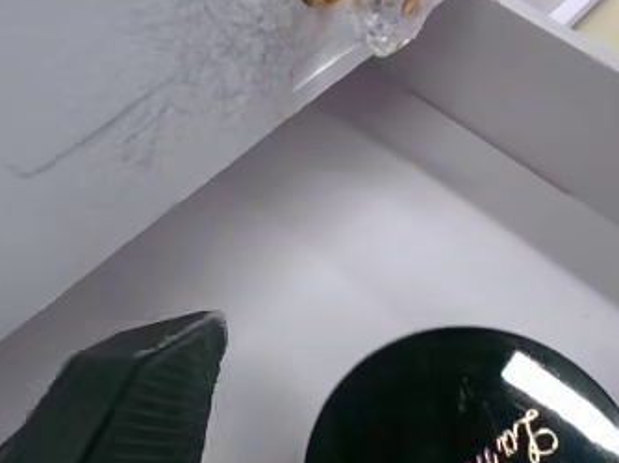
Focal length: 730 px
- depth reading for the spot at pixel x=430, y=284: 17 centimeters.
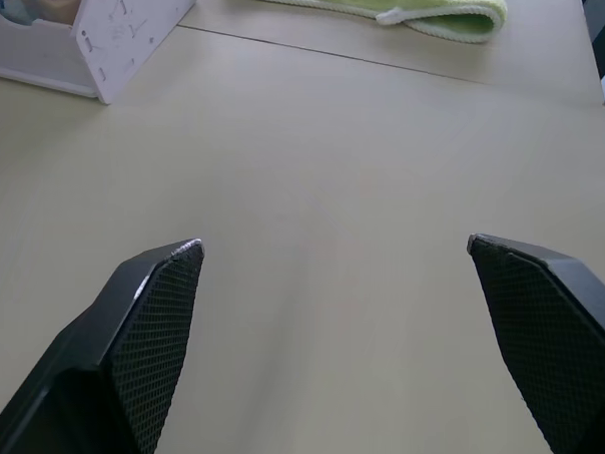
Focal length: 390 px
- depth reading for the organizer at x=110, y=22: 31 centimeters.
